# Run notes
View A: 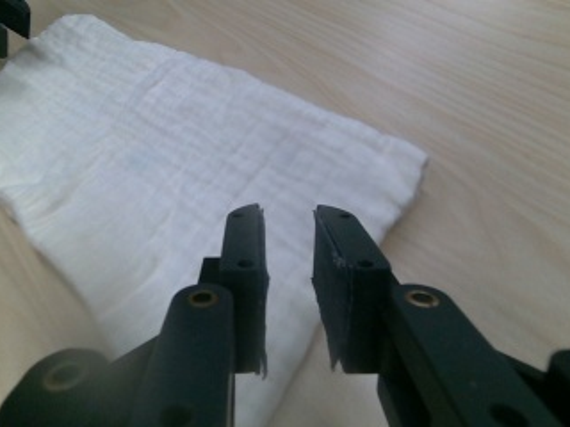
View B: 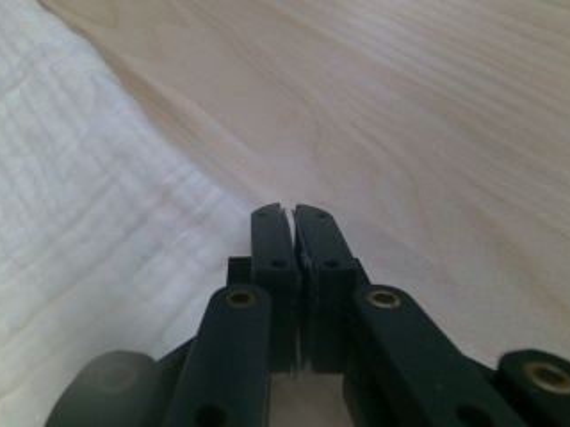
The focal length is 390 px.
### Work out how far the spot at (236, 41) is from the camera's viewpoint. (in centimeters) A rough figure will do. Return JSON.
{"estimate_cm": 16}

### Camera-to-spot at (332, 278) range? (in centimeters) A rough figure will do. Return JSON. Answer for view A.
{"estimate_cm": 9}

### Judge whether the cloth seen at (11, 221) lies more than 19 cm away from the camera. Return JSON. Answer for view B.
{"estimate": false}

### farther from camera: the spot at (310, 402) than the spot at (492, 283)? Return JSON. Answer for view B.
{"estimate": false}

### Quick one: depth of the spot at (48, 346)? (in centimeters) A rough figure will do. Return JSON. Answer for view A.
{"estimate_cm": 15}

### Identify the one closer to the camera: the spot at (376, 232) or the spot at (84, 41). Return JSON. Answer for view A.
{"estimate": "spot at (376, 232)"}

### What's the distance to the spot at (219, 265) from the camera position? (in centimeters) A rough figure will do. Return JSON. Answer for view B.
{"estimate_cm": 11}

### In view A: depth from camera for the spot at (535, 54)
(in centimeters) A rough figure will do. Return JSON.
{"estimate_cm": 22}

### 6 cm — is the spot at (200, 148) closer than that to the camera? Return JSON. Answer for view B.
{"estimate": false}

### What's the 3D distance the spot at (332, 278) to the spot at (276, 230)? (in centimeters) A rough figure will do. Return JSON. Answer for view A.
{"estimate_cm": 9}

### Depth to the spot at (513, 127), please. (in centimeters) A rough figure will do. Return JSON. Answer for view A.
{"estimate_cm": 19}

